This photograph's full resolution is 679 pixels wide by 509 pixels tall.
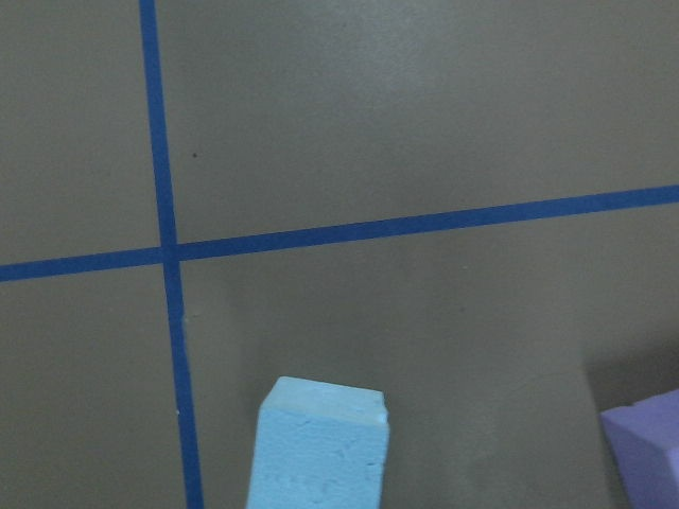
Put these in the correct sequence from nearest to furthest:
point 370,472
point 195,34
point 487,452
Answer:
point 370,472, point 487,452, point 195,34

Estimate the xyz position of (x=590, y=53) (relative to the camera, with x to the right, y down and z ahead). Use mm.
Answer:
(143, -114, 279)

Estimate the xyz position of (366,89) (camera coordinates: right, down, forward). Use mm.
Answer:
(16, -95, 285)

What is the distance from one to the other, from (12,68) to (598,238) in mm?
361

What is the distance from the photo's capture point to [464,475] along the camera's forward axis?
0.270 meters

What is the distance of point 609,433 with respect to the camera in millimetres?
262

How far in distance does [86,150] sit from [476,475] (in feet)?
0.962

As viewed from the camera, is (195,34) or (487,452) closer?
(487,452)

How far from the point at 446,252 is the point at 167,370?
174 mm

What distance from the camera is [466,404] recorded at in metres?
0.272

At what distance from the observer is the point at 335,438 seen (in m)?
0.213

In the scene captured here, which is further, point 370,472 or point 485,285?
point 485,285

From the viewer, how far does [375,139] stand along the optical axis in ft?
0.929

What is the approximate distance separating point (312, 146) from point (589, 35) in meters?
0.171

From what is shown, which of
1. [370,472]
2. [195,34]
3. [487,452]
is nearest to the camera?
[370,472]

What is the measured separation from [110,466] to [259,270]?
141 millimetres

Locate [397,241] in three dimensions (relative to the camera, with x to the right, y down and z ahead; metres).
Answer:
(0.033, -0.007, 0.280)

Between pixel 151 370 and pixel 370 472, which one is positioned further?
pixel 151 370

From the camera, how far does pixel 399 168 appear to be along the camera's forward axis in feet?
0.924

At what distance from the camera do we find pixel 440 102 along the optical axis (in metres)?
0.282

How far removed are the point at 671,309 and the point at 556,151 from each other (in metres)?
0.108

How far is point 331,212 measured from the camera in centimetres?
28.2

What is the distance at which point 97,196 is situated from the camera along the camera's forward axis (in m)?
0.290
